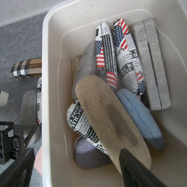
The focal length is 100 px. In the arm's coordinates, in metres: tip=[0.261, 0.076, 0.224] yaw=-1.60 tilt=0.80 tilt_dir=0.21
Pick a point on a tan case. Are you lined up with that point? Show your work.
Tan case: pixel (109, 119)
Spot straight below the gripper: (91, 142)
Offset right in the image ≈ 0.031 m
Offset up in the image ≈ 0.032 m
Image right, in the arm's axes = (cos(yaw), sin(yaw)) = (cos(-1.60), sin(-1.60)) = (-0.029, -1.000)
Image up, in the arm's axes = (-sin(yaw), cos(yaw)) = (1.000, -0.029)
Move = offset right × image right + offset up × image up = 0.031 × (-0.029, -1.000) + 0.032 × (1.000, -0.029) = (0.031, -0.032) m
New position = tip + move = (0.261, 0.076) + (0.031, -0.032) = (0.292, 0.044) m
Distance to move = √(0.031² + (-0.032)²) = 0.045 m
Lined up (within 0.02 m)? 0.045 ≥ 0.02, so no
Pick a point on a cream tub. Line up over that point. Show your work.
Cream tub: pixel (186, 129)
Spot straight below the gripper: (91, 142)
Offset right in the image ≈ 0.147 m
Offset up in the image ≈ 0.020 m
Image right, in the arm's axes = (cos(yaw), sin(yaw)) = (cos(-1.60), sin(-1.60)) = (-0.029, -1.000)
Image up, in the arm's axes = (-sin(yaw), cos(yaw)) = (1.000, -0.029)
Move = offset right × image right + offset up × image up = 0.147 × (-0.029, -1.000) + 0.020 × (1.000, -0.029) = (0.016, -0.148) m
New position = tip + move = (0.261, 0.076) + (0.016, -0.148) = (0.277, -0.072) m
Distance to move = √(0.016² + (-0.148)²) = 0.149 m
Already lined up (within 0.02 m)? 0.149 ≥ 0.02, so no
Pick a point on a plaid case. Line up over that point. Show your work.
Plaid case: pixel (27, 67)
Spot straight below the gripper: (91, 142)
Offset right in the image ≈ -0.229 m
Offset up in the image ≈ 0.214 m
Image right, in the arm's axes = (cos(yaw), sin(yaw)) = (cos(-1.60), sin(-1.60)) = (-0.029, -1.000)
Image up, in the arm's axes = (-sin(yaw), cos(yaw)) = (1.000, -0.029)
Move = offset right × image right + offset up × image up = -0.229 × (-0.029, -1.000) + 0.214 × (1.000, -0.029) = (0.221, 0.223) m
New position = tip + move = (0.261, 0.076) + (0.221, 0.223) = (0.482, 0.299) m
Distance to move = √(0.221² + 0.223²) = 0.314 m
Already lined up (within 0.02 m)? 0.314 ≥ 0.02, so no
